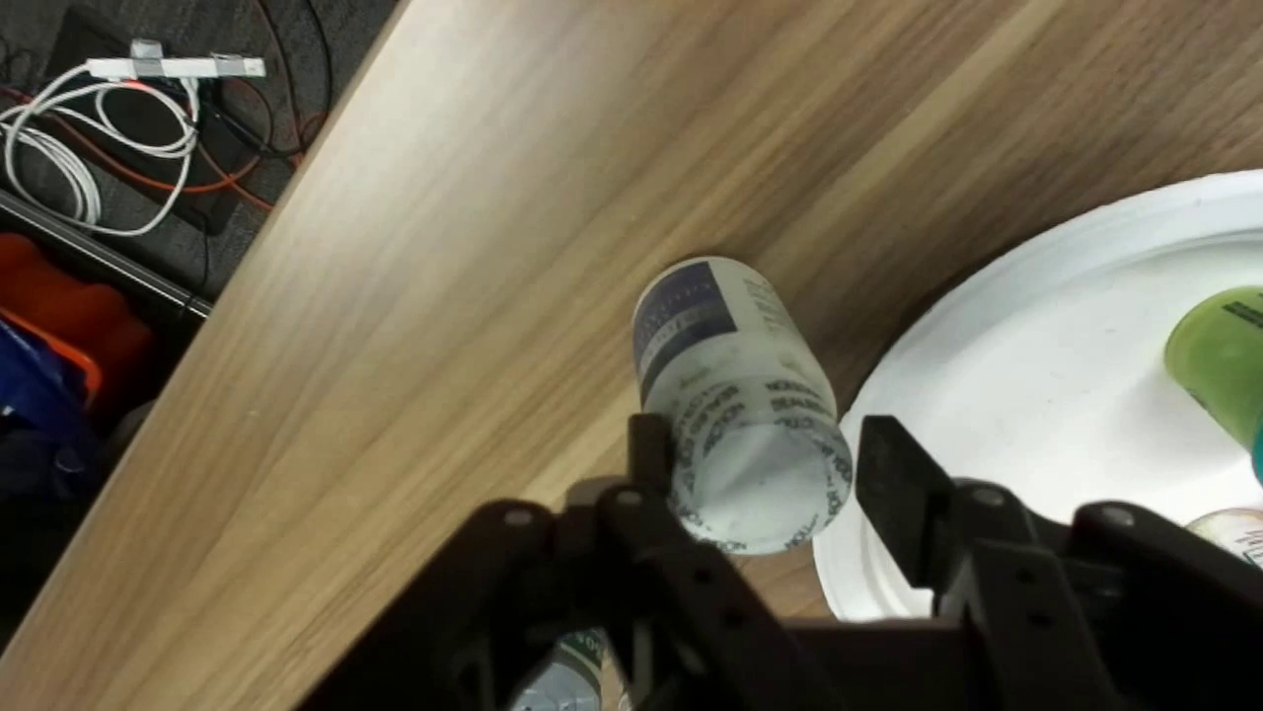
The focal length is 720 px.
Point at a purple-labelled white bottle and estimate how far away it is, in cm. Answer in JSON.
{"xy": [729, 342], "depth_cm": 16.6}
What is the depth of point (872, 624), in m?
0.098
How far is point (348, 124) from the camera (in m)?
0.206
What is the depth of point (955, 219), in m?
0.211
